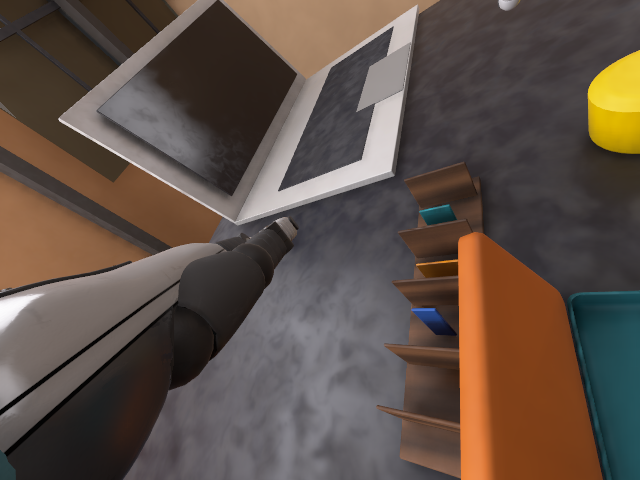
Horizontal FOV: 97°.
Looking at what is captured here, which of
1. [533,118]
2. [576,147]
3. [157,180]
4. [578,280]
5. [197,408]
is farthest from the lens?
[157,180]

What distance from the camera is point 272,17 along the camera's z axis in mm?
2178

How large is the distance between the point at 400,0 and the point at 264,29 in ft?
3.431

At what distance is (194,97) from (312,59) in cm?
196.7

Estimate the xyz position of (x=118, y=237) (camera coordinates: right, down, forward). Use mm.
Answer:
(-1261, -16, 1779)

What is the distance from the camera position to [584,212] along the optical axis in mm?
286

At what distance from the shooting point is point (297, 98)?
3.467 feet

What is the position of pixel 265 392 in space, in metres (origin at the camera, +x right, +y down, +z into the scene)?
(-0.077, 0.215, 0.401)

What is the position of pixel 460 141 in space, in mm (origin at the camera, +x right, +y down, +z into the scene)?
(221, -155, 447)

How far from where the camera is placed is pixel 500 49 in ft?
1.693

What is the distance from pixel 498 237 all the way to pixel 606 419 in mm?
179

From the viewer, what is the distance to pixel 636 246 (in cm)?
24.7

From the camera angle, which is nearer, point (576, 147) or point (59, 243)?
point (576, 147)

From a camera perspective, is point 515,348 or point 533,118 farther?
point 533,118

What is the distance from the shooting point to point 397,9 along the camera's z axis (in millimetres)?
1953

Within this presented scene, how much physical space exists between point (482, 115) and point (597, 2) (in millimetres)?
239

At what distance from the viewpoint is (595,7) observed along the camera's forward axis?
0.434 m

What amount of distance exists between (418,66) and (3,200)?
1.974m

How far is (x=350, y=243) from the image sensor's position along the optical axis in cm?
46.7

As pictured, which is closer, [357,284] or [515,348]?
[515,348]

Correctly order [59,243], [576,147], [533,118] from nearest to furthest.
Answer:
[576,147], [533,118], [59,243]

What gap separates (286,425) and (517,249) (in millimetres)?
339

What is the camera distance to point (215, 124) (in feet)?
2.573
